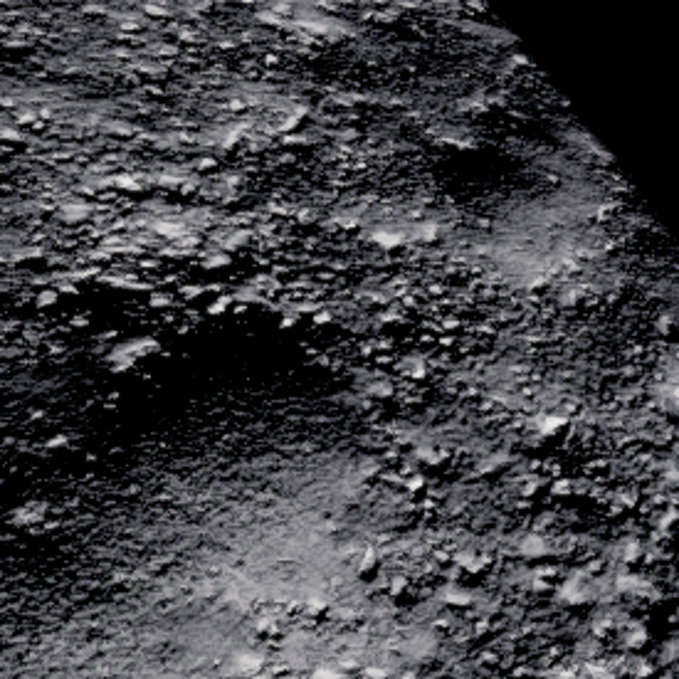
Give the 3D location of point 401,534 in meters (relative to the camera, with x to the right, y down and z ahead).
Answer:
(0.15, 0.43, 1.79)

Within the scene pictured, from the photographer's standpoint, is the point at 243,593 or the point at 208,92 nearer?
the point at 243,593

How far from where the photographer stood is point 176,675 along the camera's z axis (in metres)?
1.50

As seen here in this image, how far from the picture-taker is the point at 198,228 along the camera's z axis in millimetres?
2169

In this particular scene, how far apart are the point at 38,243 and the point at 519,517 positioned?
1313mm

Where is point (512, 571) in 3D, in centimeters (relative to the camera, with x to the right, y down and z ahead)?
(41, 53, 181)

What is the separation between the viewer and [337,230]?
7.65ft

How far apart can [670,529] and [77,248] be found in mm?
1659

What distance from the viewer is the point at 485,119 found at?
9.77 feet

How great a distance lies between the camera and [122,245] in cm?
206

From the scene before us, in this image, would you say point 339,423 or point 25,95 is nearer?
point 339,423

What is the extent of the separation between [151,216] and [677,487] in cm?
160

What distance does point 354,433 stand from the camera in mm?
1918

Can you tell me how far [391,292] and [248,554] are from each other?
2.84 feet

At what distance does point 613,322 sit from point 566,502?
2.47 ft

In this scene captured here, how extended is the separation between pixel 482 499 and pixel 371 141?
1.31 metres

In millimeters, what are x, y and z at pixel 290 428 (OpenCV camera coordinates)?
(-98, 198, 1876)

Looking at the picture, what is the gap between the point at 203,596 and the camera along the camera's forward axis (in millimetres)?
1598

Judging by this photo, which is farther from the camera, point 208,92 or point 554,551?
point 208,92

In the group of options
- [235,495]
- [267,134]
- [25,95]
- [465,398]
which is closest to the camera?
[235,495]

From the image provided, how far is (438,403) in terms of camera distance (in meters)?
2.05

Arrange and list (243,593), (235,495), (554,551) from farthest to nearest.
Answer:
1. (554,551)
2. (235,495)
3. (243,593)

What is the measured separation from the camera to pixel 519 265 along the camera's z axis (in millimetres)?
2498
